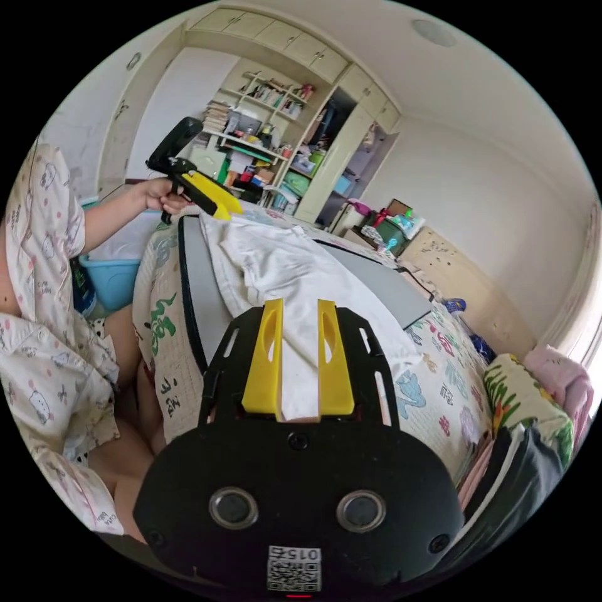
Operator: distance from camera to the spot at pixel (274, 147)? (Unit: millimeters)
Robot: Somewhere near 3502 mm.
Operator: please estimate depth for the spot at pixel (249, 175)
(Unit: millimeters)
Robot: It's roughly 3884 mm from the lens.
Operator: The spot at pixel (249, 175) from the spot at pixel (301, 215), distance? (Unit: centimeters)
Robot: 191.8 cm or so.
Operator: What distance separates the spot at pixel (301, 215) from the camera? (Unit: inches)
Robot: The spot at pixel (301, 215) sits about 197.1 in away.
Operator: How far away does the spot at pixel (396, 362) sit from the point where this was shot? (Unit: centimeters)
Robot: It's about 57.1 cm away.
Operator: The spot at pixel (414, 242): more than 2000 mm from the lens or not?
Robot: Yes
